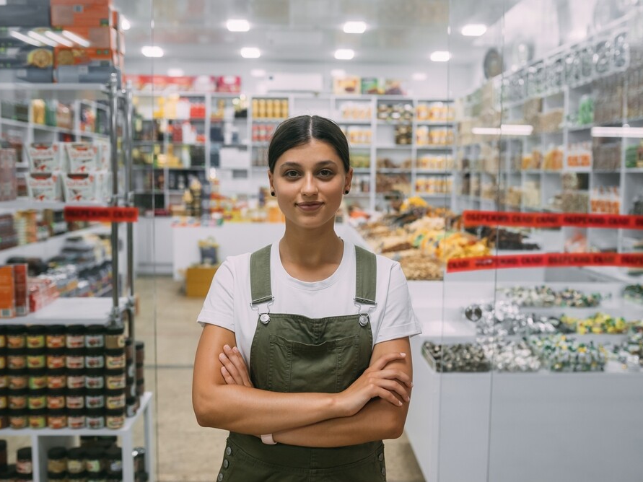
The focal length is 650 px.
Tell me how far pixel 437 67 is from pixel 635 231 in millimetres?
7473

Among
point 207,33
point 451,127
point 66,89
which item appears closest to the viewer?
point 66,89

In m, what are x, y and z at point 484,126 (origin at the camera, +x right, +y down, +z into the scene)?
(1.28, -0.90, 5.05)

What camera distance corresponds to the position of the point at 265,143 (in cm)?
905

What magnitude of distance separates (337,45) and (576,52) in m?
5.86

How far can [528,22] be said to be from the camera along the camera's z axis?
3.14 meters

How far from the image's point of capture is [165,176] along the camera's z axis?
990 centimetres

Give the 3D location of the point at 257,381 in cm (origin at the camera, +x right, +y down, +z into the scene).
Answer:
(-13, 29, 136)

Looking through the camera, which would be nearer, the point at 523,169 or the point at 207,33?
the point at 523,169

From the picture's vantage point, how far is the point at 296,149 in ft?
4.22

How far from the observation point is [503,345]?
2.77 meters

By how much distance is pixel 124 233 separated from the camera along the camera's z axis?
2.74 m

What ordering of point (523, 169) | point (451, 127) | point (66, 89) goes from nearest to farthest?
1. point (66, 89)
2. point (523, 169)
3. point (451, 127)

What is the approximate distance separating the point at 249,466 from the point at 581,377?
172 cm

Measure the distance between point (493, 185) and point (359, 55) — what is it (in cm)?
616

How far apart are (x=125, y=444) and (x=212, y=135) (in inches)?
296

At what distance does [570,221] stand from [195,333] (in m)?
4.09

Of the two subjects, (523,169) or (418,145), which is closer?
(523,169)

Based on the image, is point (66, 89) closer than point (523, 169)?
Yes

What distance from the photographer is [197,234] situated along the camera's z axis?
27.0 feet

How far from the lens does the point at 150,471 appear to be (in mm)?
3029

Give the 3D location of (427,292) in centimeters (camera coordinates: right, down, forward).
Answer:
(56, 27, 341)

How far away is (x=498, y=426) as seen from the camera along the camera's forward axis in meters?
2.60
